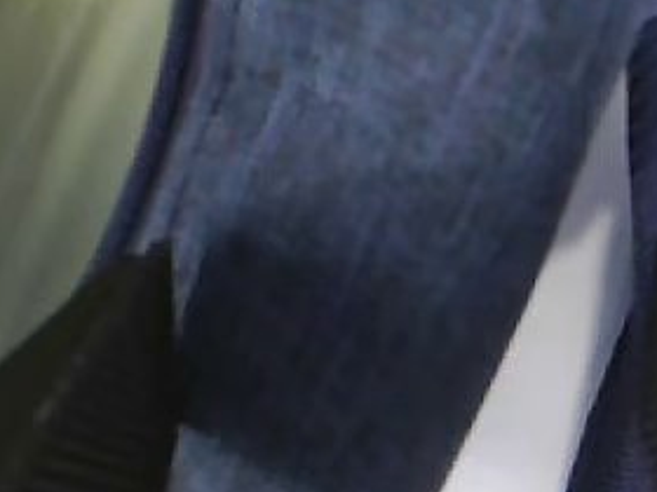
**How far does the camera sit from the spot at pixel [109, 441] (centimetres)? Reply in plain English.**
Approximately 10.2 centimetres.

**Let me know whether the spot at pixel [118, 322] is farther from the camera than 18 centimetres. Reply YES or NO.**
NO.

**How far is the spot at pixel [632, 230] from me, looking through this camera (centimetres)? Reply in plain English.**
About 20.1 centimetres from the camera.

